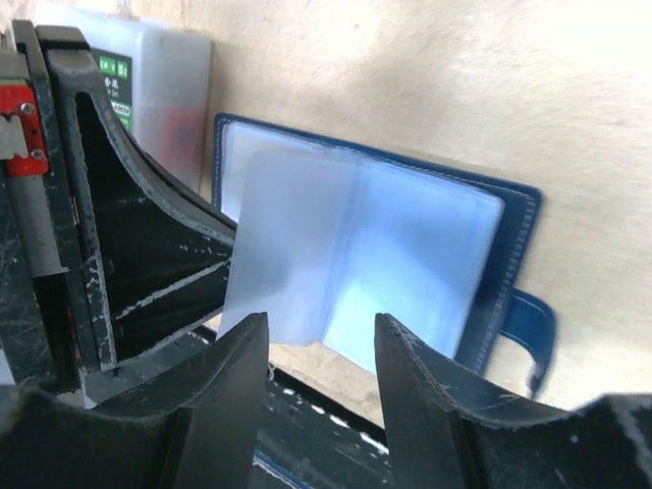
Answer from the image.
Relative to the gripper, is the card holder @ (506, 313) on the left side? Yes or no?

no

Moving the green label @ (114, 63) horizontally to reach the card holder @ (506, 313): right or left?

right

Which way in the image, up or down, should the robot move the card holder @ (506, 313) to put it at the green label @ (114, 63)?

up

